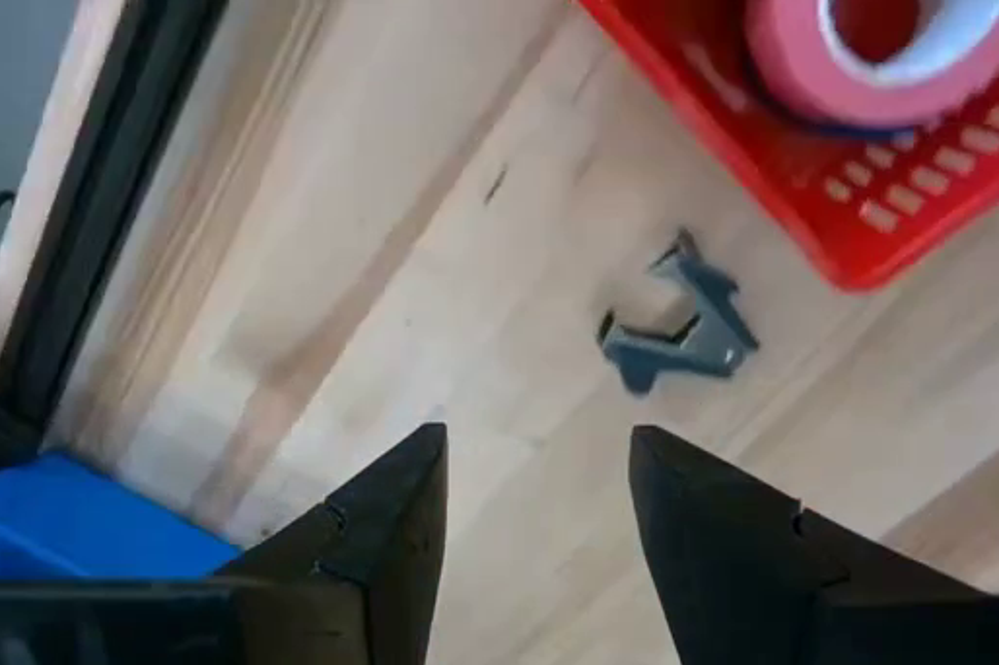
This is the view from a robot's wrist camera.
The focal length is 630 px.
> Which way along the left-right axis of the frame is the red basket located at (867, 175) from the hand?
right
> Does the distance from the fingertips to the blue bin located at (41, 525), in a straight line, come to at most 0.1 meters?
no
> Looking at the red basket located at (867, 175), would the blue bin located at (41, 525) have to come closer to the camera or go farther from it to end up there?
closer
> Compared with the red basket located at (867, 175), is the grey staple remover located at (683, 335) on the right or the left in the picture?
left
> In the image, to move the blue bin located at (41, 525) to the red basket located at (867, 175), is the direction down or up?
up
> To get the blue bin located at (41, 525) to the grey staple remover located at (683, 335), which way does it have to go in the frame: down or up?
up
